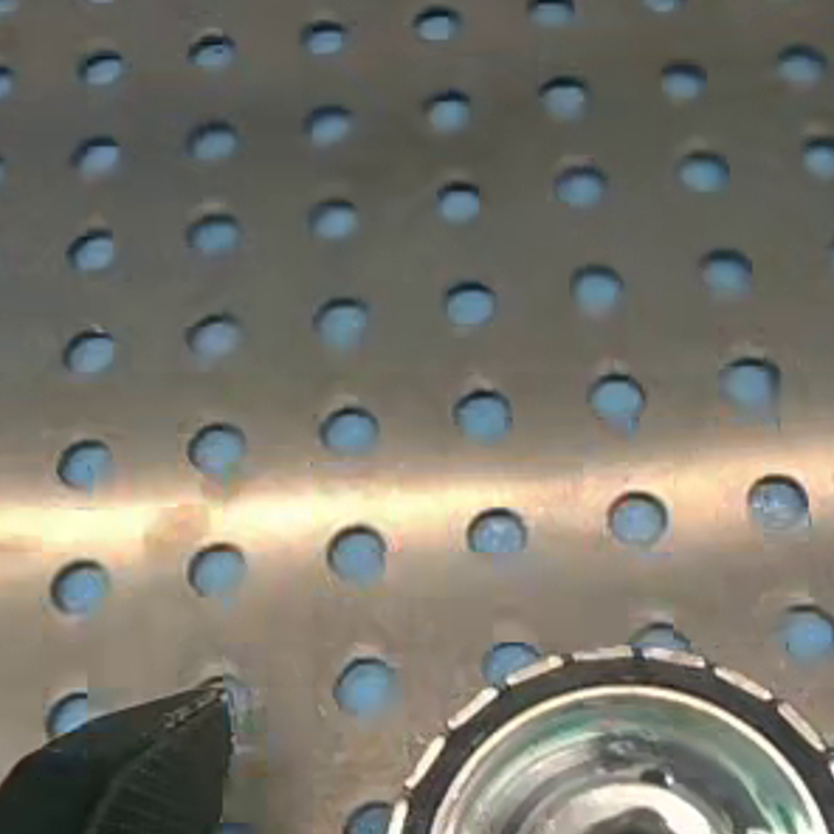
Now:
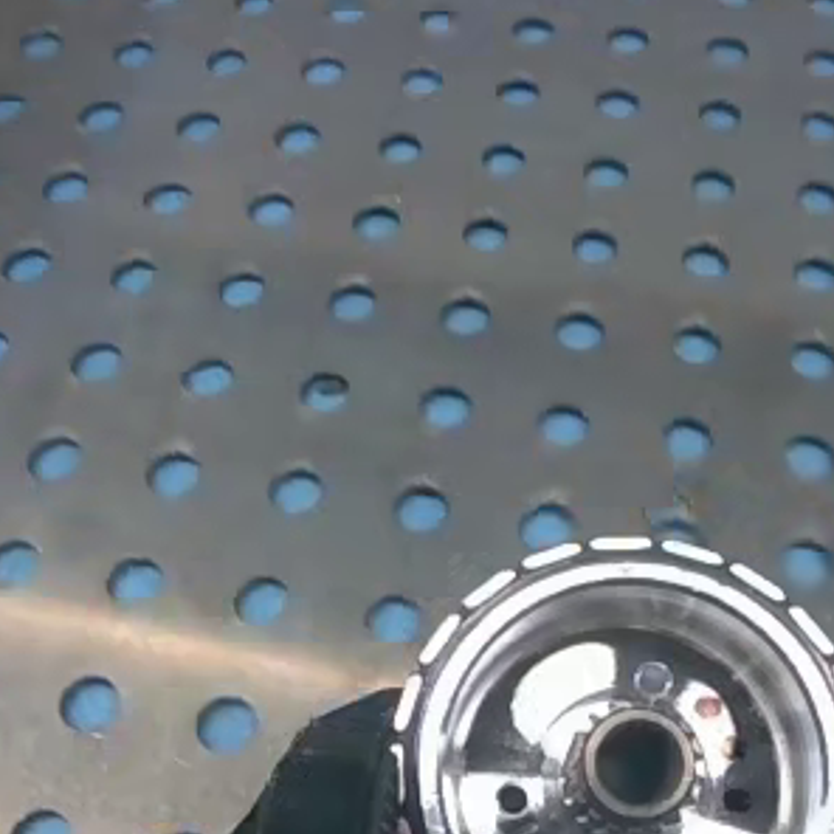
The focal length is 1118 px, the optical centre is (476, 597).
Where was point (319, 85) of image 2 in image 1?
out of view
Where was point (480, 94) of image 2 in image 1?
out of view
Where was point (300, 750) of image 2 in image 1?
on the gripper
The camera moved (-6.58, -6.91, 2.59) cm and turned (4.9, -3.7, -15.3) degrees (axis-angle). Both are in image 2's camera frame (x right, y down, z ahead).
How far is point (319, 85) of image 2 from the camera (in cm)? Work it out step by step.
Same point in image 1: out of view, so can't triangulate
Depth by eye ≈ 18.7 cm
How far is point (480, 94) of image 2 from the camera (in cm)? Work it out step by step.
Same point in image 1: out of view, so can't triangulate
Depth by eye ≈ 18.5 cm
